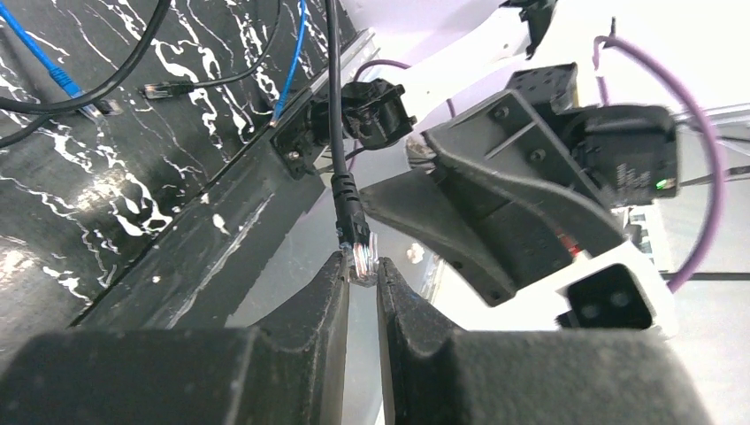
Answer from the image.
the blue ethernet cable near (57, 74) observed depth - 29.8 centimetres
